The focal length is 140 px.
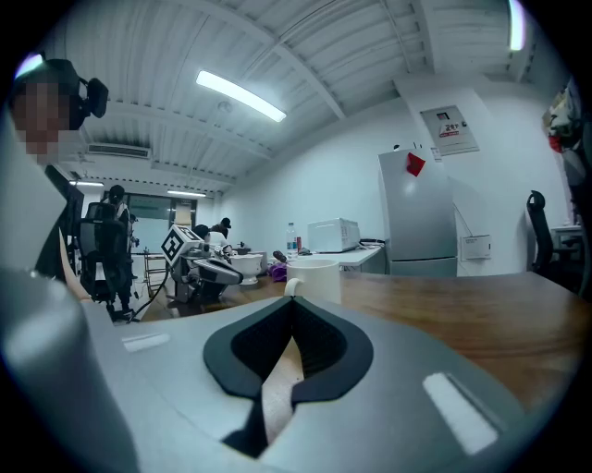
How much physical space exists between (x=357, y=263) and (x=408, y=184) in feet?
2.436

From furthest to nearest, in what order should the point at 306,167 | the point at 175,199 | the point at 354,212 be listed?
the point at 175,199 → the point at 306,167 → the point at 354,212

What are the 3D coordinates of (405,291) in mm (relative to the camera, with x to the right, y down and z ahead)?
(238, 127, 242)

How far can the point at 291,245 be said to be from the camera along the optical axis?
804 mm

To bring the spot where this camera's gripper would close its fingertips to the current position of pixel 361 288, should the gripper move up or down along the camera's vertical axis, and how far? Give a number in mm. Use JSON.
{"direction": "down", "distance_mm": 83}

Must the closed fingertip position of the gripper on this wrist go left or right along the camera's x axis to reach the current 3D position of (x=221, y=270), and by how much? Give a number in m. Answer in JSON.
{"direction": "left", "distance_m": 0.137}

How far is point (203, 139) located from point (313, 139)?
2150mm

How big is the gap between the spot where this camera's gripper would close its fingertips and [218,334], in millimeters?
61

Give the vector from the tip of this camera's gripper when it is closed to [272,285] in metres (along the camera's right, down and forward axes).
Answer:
(-0.060, 0.100, 0.279)

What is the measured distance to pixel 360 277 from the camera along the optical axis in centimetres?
40.2

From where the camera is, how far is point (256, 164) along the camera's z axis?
318.5 centimetres

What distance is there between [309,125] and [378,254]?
2299 mm

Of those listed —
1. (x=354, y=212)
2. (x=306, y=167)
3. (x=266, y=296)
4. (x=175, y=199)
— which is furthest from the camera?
(x=175, y=199)

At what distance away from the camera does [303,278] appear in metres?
0.169

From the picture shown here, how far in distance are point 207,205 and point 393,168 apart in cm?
496.6

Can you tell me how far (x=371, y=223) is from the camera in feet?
5.015

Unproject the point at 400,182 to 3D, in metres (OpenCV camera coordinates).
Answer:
(0.748, -0.363, 0.830)

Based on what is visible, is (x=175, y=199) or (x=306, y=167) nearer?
(x=306, y=167)

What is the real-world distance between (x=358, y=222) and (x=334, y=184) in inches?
25.13

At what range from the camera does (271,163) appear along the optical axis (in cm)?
279.5

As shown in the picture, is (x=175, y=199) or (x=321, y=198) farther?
(x=175, y=199)

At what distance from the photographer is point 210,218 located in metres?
4.212

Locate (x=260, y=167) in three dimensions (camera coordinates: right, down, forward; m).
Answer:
(-0.824, -1.536, 3.043)

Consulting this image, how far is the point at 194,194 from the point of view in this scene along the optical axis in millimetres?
3831

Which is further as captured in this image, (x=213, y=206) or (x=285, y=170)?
(x=213, y=206)

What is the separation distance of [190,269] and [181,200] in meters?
5.008

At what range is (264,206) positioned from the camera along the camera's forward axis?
9.391ft
